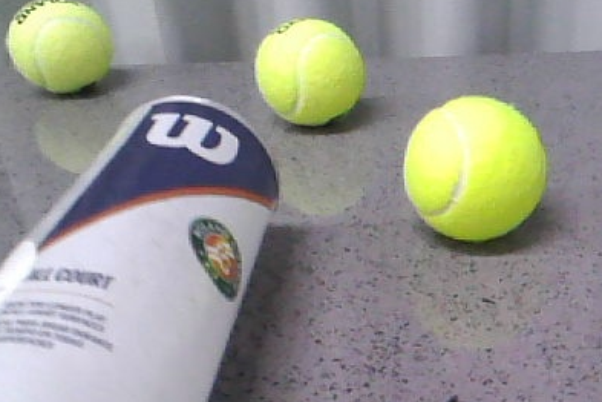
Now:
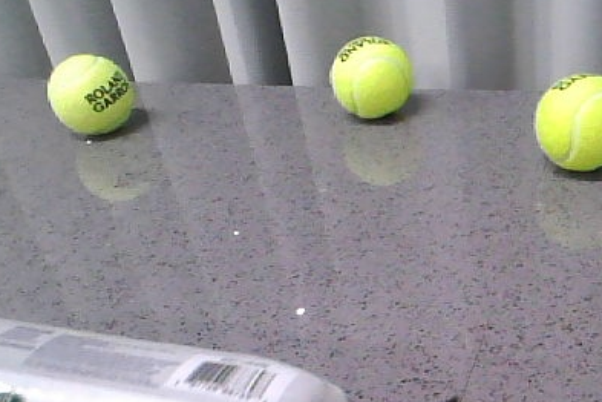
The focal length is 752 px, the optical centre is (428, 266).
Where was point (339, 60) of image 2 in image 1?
[15, 23]
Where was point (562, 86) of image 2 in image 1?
[281, 30]
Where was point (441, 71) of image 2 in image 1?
[153, 46]
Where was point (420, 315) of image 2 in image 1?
hidden
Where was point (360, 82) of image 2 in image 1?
[44, 45]
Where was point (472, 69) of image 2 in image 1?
[188, 43]
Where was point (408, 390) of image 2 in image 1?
hidden
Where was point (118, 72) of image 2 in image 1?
out of view
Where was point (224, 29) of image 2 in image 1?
out of view
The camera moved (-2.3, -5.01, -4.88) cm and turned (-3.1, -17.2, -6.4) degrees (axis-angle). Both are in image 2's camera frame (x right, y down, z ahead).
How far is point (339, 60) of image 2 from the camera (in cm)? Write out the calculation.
Match in image 1: (15, 23)
Lens distortion: small
With the camera's turn undone = (15, 23) rotated by (3.1, 17.2, 6.4) degrees = (297, -25)
Disparity in y = -25 − 60 = -85 px
Pixels from centre = -25 − 266 = -291 px
Depth = (focal length × move down − pixels from centre × move ahead) / disparity = (752 × (-5.01) − (-291) × (-4.88)) / (-85) = (-3767.52 − 1420.08) / (-85) = -5187.6 / (-85) = 61.0 cm
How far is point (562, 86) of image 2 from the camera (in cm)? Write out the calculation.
Match in image 1: (281, 30)
Lens distortion: small
With the camera's turn undone = (281, 30) rotated by (3.1, 17.2, 6.4) degrees = (538, -16)
Disparity in y = -16 − 86 = -102 px
Pixels from centre = -16 − 266 = -282 px
Depth = (focal length × move down − pixels from centre × move ahead) / disparity = (752 × (-5.01) − (-282) × (-4.88)) / (-102) = (-3767.52 − 1376.16) / (-102) = -5143.68 / (-102) = 50.4 cm
